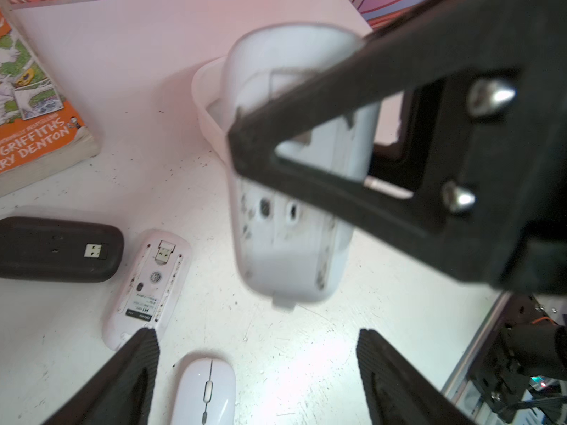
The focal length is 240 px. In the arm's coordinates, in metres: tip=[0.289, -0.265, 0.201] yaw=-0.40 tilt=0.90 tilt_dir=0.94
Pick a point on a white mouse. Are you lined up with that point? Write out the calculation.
White mouse: pixel (206, 391)
Where the gripper would land if lowered vertically: (218, 326)
Offset right in the picture ≈ -0.010 m
Offset up in the picture ≈ -0.052 m
Picture right, in the arm's axes = (cos(yaw), sin(yaw)) = (cos(-0.40), sin(-0.40)) = (0.921, -0.389)
Picture up, in the arm's axes = (-sin(yaw), cos(yaw)) = (0.389, 0.921)
Move = offset right × picture right + offset up × picture up = -0.010 × (0.921, -0.389) + (-0.052) × (0.389, 0.921) = (-0.029, -0.044) m
New position = tip + move = (0.289, -0.265) + (-0.029, -0.044) = (0.260, -0.309) m
Distance to move = √((-0.029)² + (-0.044)²) = 0.053 m
Lined up (within 0.02 m)? 0.053 ≥ 0.02, so no
